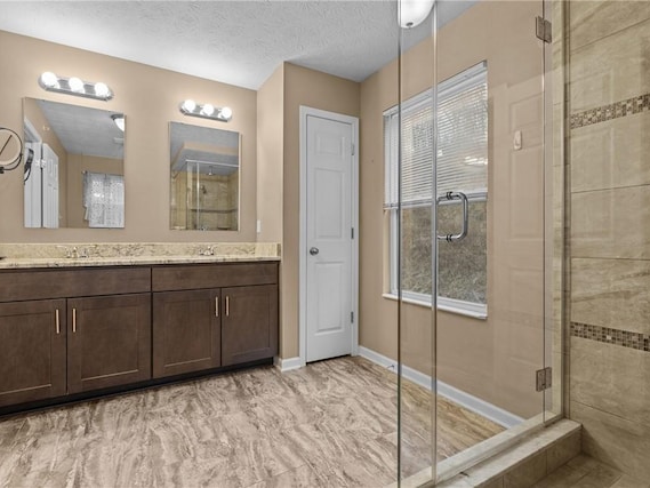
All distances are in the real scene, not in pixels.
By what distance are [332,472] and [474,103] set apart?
6.23 ft

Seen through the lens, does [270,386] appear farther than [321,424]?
Yes

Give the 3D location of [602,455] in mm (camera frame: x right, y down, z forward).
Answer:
(1167, 892, 1529)

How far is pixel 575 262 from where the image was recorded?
5.33ft

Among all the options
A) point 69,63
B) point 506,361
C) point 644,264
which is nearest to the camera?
point 644,264

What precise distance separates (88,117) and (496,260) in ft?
9.69

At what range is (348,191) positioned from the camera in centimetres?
308

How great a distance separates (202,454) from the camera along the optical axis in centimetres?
159

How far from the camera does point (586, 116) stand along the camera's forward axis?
1585 millimetres

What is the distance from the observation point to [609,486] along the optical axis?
4.57 ft

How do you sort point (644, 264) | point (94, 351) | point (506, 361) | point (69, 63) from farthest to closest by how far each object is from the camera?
1. point (69, 63)
2. point (94, 351)
3. point (506, 361)
4. point (644, 264)

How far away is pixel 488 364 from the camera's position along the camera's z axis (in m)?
1.75

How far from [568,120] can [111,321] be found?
8.93 ft

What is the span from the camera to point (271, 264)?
278 cm

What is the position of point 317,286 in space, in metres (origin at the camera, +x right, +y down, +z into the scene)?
(-0.07, 0.36, 2.94)

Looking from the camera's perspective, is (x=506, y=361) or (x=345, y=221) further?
(x=345, y=221)

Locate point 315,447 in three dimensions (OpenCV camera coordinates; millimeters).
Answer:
(-47, 970, 1666)

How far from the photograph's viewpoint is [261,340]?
107 inches

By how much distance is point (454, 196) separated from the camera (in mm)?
1754

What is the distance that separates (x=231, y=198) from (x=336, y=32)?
156 cm

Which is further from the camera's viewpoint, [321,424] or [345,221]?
[345,221]

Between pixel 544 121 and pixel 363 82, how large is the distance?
71.5 inches

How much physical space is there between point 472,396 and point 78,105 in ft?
10.5
